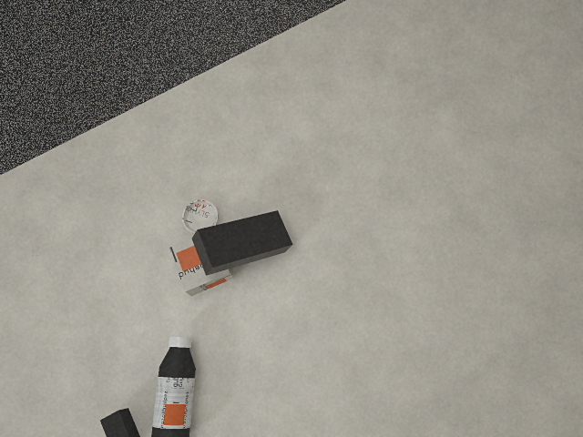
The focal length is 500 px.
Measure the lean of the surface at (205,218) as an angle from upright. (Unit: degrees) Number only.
90
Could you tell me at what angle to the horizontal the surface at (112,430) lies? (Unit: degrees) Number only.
0
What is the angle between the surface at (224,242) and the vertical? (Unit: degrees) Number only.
63
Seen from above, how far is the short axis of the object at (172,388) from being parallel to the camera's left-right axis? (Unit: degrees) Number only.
6
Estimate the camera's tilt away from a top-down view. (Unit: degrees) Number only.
17
